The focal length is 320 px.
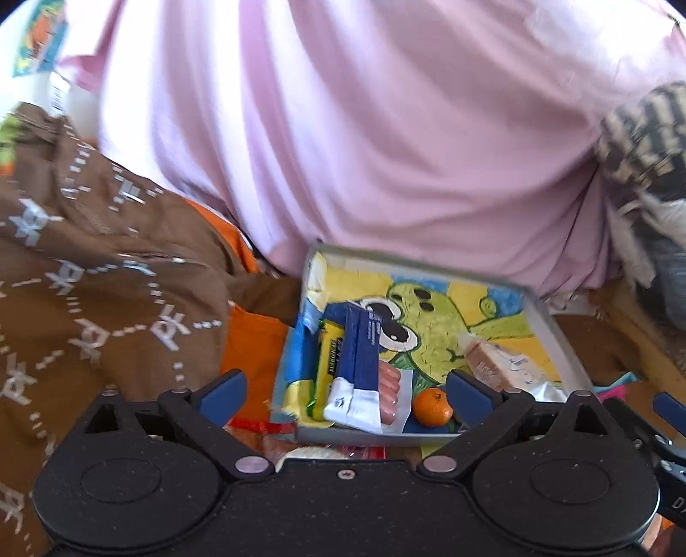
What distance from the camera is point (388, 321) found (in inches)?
14.62

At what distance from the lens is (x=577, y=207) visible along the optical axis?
0.468 m

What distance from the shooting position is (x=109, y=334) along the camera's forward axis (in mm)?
177

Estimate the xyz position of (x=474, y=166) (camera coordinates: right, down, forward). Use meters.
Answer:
(0.174, -0.176, 0.390)

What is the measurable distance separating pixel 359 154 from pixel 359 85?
0.294ft

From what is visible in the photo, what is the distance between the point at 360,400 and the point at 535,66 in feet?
1.692

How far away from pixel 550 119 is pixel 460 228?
0.822 ft

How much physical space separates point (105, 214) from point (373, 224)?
30.1 centimetres

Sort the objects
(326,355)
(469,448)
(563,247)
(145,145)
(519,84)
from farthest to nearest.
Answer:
1. (563,247)
2. (519,84)
3. (145,145)
4. (326,355)
5. (469,448)

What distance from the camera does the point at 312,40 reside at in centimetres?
30.2

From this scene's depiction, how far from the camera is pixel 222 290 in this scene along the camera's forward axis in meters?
0.260

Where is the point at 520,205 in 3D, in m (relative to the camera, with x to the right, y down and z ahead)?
(0.263, -0.135, 0.422)

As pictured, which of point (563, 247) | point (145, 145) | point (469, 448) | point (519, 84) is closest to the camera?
point (469, 448)

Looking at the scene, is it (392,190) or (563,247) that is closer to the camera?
(392,190)

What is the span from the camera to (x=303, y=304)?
12.42 inches

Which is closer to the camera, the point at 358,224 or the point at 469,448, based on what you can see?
the point at 469,448

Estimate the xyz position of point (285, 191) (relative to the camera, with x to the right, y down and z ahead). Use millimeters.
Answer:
(-74, -125, 368)

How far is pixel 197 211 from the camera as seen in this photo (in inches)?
11.40

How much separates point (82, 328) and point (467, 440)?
0.762ft

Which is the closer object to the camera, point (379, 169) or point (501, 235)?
point (379, 169)

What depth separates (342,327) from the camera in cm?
32.1

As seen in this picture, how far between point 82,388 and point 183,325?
9.7 centimetres

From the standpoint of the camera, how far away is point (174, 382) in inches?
8.32
